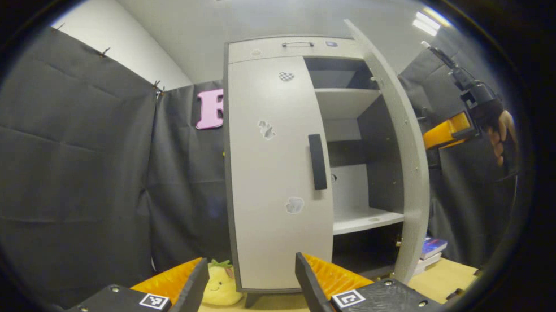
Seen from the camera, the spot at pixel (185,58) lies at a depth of 2213 millimeters.
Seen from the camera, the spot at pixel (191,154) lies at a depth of 1053 millimeters.
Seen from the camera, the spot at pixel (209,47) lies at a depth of 2084 millimeters.
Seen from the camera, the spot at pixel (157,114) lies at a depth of 1096 millimeters.
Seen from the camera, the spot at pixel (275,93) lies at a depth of 516 millimeters.
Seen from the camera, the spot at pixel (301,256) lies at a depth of 135 millimeters.
